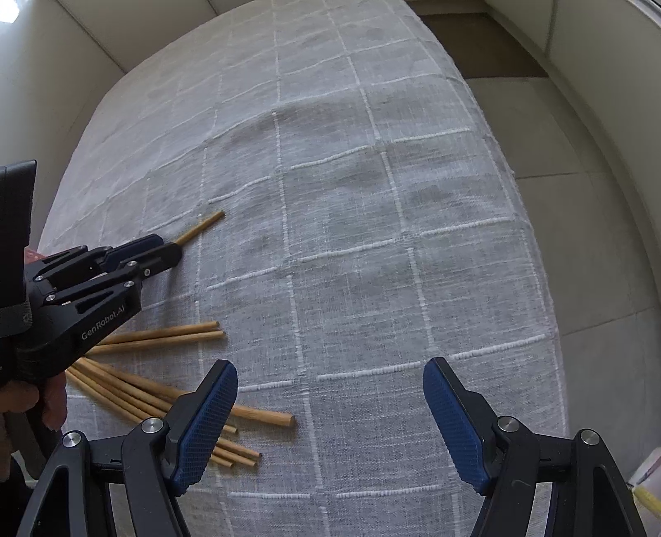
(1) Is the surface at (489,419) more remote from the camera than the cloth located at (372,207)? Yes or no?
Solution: No
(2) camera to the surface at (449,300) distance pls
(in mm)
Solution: 142 mm
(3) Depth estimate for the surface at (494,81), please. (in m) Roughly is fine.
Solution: 0.51 m
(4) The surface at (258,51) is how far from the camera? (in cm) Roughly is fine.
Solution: 27 cm
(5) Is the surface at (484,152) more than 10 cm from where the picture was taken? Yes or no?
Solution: Yes
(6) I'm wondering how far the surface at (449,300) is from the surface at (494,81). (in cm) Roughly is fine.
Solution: 69 cm
